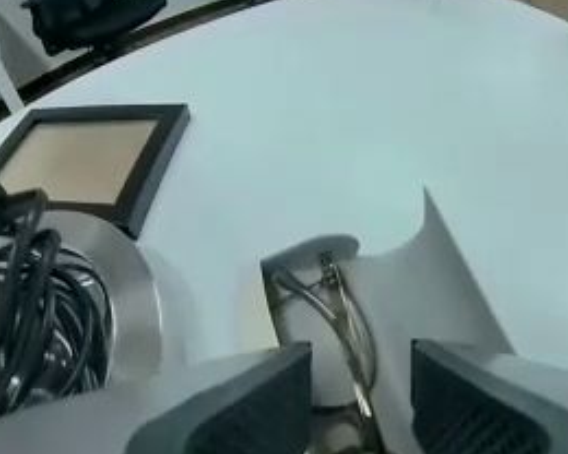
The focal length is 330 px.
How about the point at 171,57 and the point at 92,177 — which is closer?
the point at 92,177

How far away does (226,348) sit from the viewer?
0.535ft

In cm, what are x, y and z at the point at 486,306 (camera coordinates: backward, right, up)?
(-15.8, 10.9, -4.8)

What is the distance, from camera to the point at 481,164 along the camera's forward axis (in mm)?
215

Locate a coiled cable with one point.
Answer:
[20,297]

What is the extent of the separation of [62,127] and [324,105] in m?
0.226

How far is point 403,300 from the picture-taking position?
16.5cm

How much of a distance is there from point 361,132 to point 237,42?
0.205m

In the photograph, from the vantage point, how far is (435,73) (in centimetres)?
29.1

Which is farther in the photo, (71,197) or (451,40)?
(451,40)

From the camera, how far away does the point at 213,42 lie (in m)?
0.344

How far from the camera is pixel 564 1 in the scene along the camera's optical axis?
1.032 m

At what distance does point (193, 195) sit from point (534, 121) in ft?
1.008

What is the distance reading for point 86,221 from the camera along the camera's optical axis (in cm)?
17.1

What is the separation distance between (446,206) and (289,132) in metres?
0.131

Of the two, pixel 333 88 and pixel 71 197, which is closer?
pixel 71 197

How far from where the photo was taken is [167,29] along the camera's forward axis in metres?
2.242

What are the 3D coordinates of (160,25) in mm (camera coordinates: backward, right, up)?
(-2186, -993, 1479)
